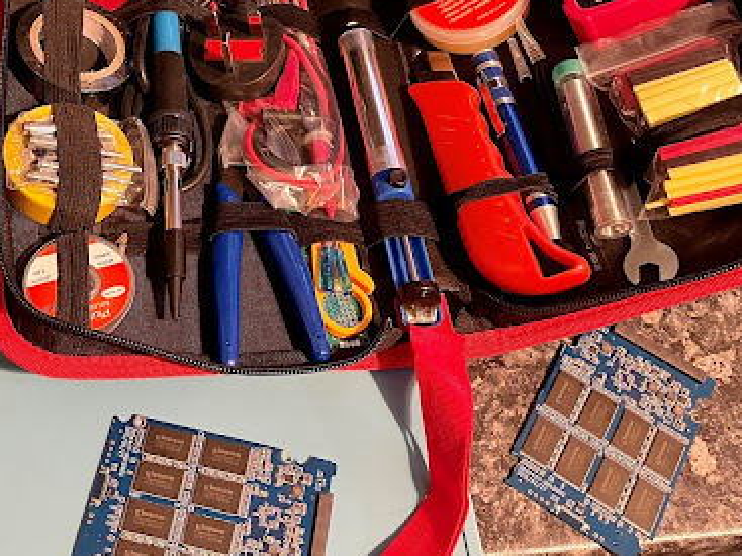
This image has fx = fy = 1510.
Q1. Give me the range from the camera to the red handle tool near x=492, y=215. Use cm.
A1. About 71.8 cm.

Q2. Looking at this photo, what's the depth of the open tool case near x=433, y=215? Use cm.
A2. About 74.8 cm.

